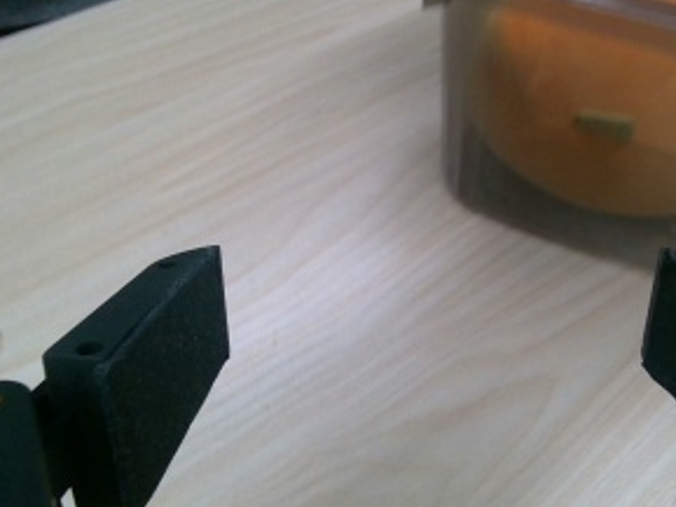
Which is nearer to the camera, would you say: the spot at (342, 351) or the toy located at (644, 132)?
the toy located at (644, 132)
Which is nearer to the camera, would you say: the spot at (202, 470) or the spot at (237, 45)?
the spot at (202, 470)
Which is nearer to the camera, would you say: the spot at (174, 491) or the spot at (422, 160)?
the spot at (174, 491)
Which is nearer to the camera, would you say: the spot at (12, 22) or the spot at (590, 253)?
the spot at (590, 253)
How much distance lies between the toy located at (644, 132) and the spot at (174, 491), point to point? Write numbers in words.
twenty-one centimetres
